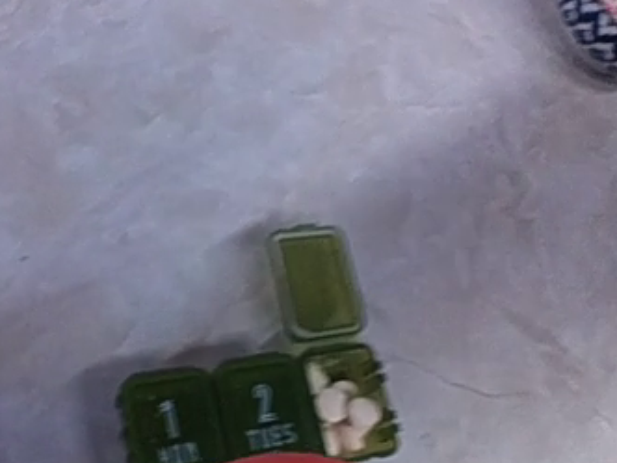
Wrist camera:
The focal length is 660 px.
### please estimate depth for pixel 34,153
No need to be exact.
Pixel 34,153 lies at roughly 0.23 m from the camera.

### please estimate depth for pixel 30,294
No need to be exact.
Pixel 30,294 lies at roughly 0.21 m from the camera.

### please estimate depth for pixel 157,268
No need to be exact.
Pixel 157,268 lies at roughly 0.23 m from the camera.

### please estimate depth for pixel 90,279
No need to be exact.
Pixel 90,279 lies at roughly 0.22 m from the camera.

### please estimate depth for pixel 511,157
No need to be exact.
Pixel 511,157 lies at roughly 0.32 m from the camera.

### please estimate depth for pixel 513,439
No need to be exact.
Pixel 513,439 lies at roughly 0.25 m from the camera.

